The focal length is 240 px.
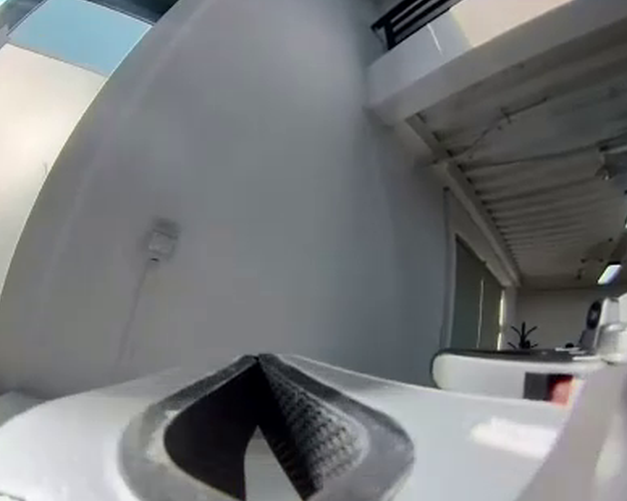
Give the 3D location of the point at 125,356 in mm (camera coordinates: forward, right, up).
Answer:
(500, -485, -296)

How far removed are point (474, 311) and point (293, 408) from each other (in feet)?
12.032

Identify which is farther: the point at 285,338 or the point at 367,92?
the point at 367,92

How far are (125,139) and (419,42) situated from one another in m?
1.609

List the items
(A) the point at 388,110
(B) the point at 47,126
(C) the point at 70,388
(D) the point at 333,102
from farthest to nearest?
(A) the point at 388,110, (D) the point at 333,102, (B) the point at 47,126, (C) the point at 70,388

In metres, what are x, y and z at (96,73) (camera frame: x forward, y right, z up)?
(0.662, -0.935, 0.815)

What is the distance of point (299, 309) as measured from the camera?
89.9 centimetres

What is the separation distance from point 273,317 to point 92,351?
1.857 feet

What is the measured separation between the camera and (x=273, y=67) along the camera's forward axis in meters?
0.940

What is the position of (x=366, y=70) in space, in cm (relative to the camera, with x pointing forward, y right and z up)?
(147.7, 41.5, 123.0)

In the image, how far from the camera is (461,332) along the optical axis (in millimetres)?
2602

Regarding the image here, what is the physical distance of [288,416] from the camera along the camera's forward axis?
0.086m

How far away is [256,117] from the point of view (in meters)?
0.850

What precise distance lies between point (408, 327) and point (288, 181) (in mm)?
1083

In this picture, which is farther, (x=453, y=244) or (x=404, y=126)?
(x=453, y=244)

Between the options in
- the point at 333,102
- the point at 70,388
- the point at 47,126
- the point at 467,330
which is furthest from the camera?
the point at 467,330

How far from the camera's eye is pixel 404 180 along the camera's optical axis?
5.092 ft

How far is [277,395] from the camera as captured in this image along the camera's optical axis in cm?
9.3

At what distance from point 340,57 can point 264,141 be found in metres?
0.978

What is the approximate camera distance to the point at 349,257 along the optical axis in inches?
43.59

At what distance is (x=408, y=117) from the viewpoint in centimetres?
139.0

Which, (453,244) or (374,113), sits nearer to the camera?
(374,113)

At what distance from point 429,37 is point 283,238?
141.4 cm
